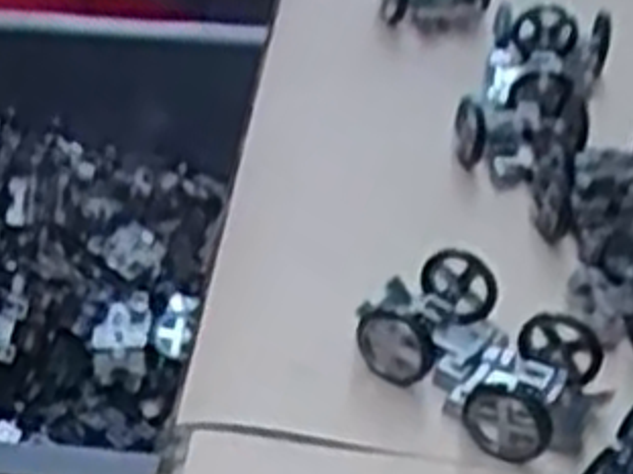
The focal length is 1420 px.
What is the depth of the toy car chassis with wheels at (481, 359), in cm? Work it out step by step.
Edges: (358, 308), (581, 448)
Actual size ≈ 8.6 cm
Size in the image = √((581 − 358)² + (448 − 308)²) = 263 px
Distance from the camera = focal length × actual size ÷ size in the image = 1420 × 8.6 ÷ 263 = 46.4 cm
